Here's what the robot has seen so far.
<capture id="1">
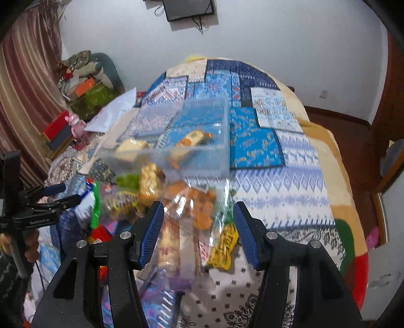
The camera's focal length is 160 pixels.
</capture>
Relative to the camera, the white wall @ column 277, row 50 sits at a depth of 91.6cm.
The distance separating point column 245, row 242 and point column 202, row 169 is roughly 17.5cm.
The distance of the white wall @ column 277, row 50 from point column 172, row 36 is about 92.7cm.
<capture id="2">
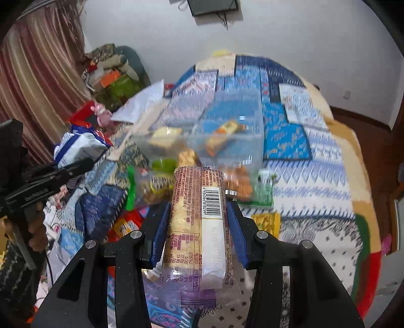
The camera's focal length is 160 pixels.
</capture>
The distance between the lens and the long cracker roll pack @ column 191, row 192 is 12.3cm.
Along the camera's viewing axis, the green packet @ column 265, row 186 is 20.7cm out.
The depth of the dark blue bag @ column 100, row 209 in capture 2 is 31.0cm.
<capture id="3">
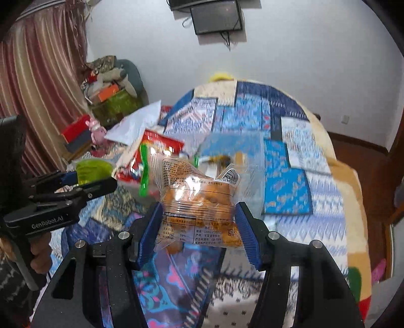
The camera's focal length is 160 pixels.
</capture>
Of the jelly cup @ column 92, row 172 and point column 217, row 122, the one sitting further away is point column 217, row 122.
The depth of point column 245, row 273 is 17.5cm.
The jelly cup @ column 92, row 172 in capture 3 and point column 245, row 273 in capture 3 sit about 23.6cm from each other.
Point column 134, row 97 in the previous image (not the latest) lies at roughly 102.3cm from the camera.
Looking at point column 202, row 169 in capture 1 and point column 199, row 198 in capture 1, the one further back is point column 202, row 169 in capture 1.
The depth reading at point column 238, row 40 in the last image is 92.7cm.
